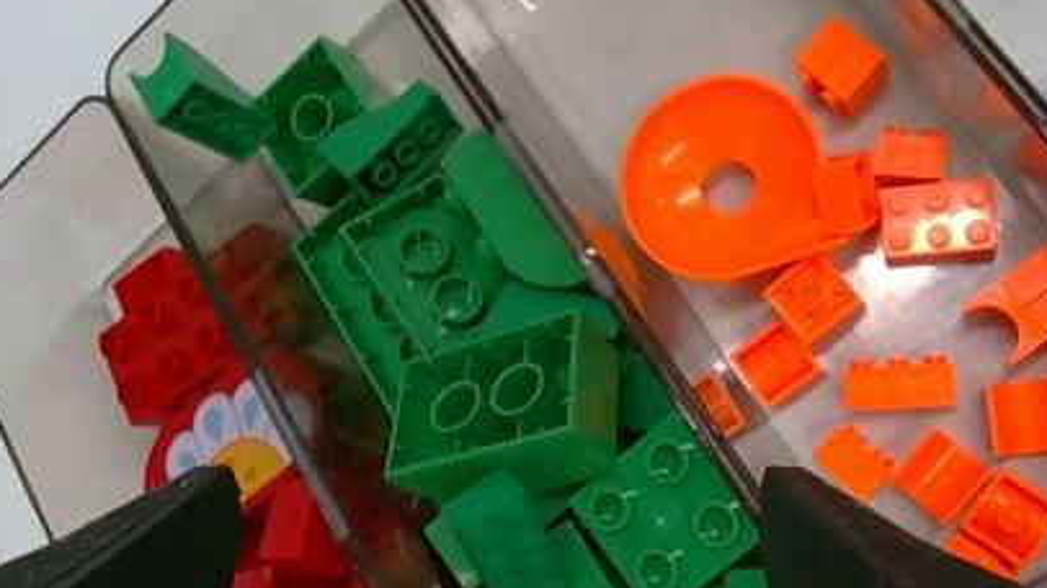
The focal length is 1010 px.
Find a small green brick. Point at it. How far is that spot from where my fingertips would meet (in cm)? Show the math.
Where the fingertips would meet: at (491, 488), depth ≈ 14.9 cm
Small green brick: at (189, 94), depth ≈ 25.0 cm
Ahead = object depth - fingertip depth = 25.0 - 14.9 = 10.1 cm
Right of the fingertips ≈ -7.9 cm
Down from the fingertips ≈ -8.7 cm
Distance = sqrt(ahead^2 + right^2 + down^2) = sqrt(10.1^2 + (-7.9)^2 + (-8.7)^2) = 15.5 cm
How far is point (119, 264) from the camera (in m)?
0.33
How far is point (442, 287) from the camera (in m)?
0.26
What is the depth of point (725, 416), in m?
0.23
